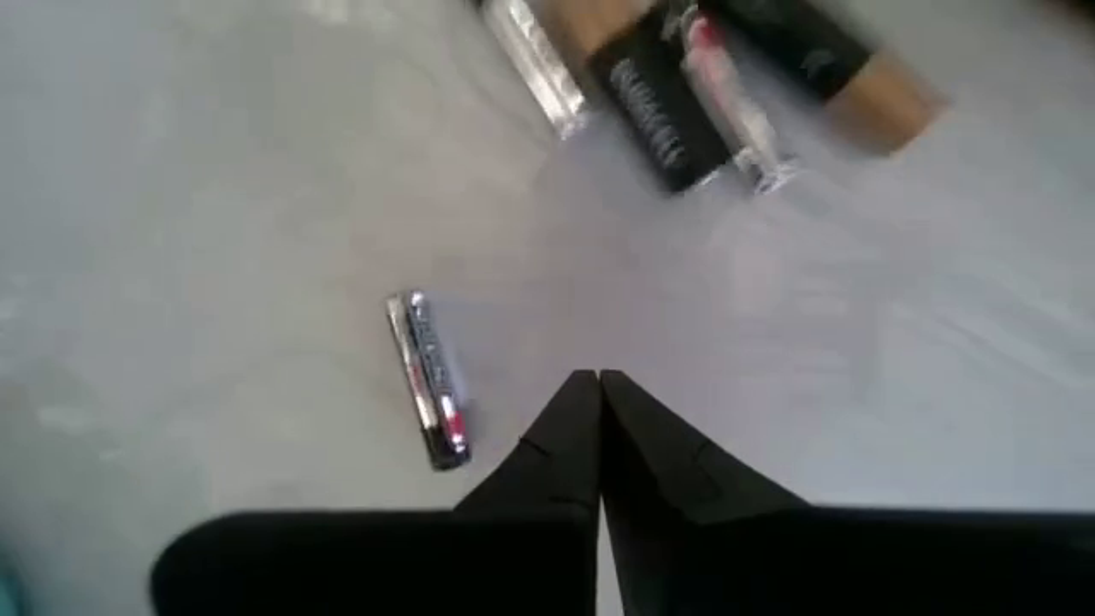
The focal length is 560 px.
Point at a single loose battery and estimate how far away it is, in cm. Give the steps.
Position in the image: (430, 377)
Endpoints: (405, 291), (457, 466)
Span in pixels = sqrt((457 - 405)^2 + (466 - 291)^2) = 183 px
Actual span ≈ 4.5 cm
Distance from the camera = focal length * actual span / span in pixels = 560 * 4.5 / 183 = 13.8 cm
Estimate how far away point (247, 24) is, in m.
0.128
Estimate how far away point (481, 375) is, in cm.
13.5
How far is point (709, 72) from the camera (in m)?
0.107
